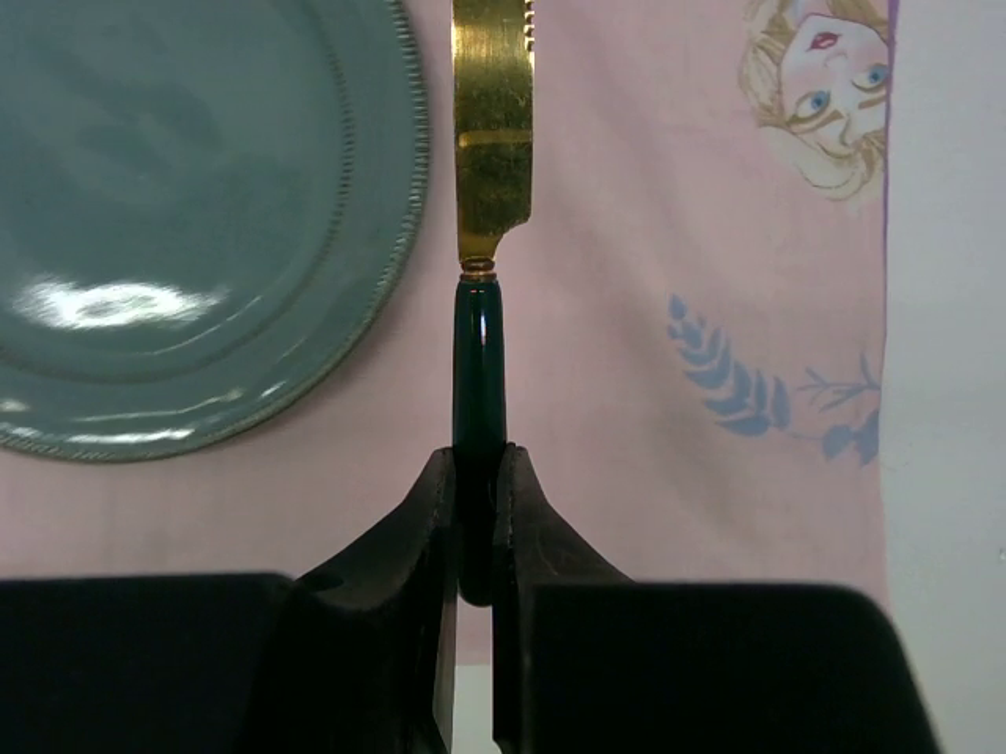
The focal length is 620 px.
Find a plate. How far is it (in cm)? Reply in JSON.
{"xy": [214, 161], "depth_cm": 21.0}
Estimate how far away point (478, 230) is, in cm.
11.7
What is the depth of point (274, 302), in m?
0.214
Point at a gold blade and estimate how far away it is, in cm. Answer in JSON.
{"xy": [494, 30], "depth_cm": 10.4}
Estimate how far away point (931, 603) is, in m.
0.256
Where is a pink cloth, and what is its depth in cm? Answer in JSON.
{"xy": [703, 211], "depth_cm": 22.9}
